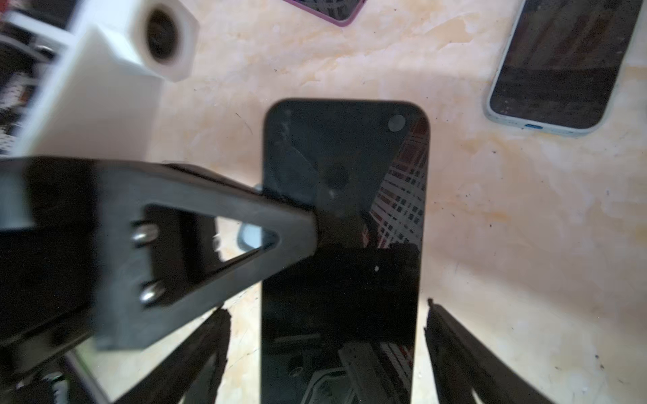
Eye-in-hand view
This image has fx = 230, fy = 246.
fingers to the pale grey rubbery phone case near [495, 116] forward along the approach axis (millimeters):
131
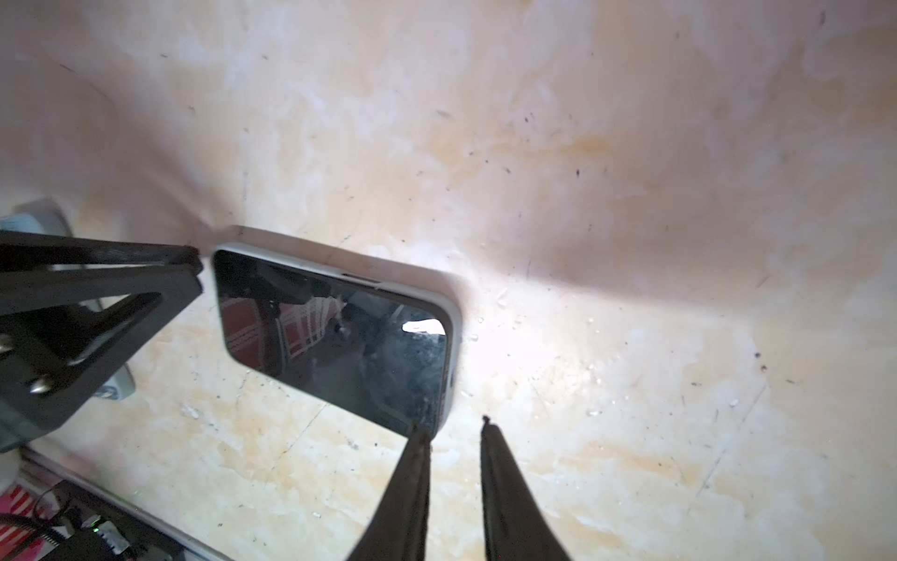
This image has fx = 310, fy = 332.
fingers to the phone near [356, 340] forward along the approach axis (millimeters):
69
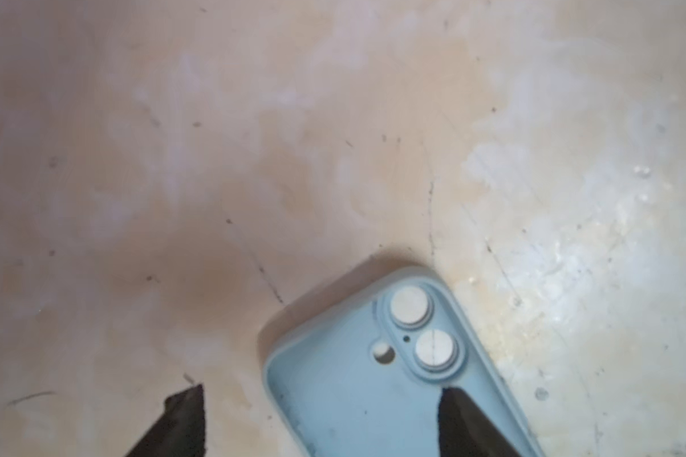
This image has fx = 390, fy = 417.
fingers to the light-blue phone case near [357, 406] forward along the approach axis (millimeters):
36
